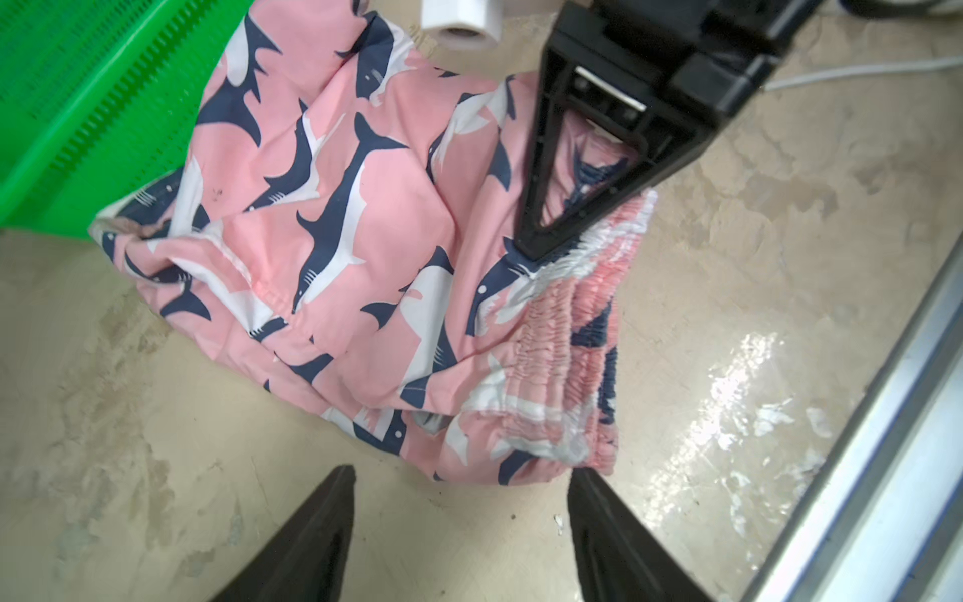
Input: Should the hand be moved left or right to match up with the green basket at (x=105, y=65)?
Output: left
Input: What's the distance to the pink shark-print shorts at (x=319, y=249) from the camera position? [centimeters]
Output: 25.0 cm
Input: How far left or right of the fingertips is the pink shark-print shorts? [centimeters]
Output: 11.2 cm to the left
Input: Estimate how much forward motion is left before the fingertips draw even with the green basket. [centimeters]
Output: 21.7 cm
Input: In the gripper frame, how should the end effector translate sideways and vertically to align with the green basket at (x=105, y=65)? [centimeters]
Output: 25.7 cm to the left, then 11.5 cm up
